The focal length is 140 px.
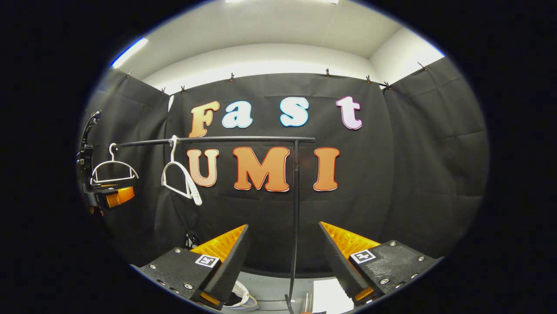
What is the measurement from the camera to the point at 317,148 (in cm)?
89.4

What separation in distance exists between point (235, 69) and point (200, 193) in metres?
1.31

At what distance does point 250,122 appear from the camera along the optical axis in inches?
37.90

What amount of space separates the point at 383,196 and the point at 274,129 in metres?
1.00

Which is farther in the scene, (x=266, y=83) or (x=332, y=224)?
(x=266, y=83)

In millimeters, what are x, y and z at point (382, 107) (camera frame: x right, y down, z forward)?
(851, -492, 833)

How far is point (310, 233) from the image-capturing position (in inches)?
33.68

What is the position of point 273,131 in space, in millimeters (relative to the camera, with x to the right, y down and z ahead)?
(-40, -230, 936)

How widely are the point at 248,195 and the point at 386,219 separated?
44.32 inches

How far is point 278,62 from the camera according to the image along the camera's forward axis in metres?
1.00

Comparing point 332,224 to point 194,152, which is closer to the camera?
point 332,224

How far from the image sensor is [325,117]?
0.89 m

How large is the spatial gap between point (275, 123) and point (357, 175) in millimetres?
704

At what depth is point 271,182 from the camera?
0.91 meters

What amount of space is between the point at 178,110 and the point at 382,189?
1.97 m

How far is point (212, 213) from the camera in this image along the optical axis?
942 millimetres

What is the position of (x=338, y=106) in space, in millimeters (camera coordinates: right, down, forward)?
(433, -451, 882)

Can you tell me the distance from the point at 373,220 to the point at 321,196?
507mm

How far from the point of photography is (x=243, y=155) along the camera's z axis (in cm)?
93.5

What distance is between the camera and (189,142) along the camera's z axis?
39.9 centimetres
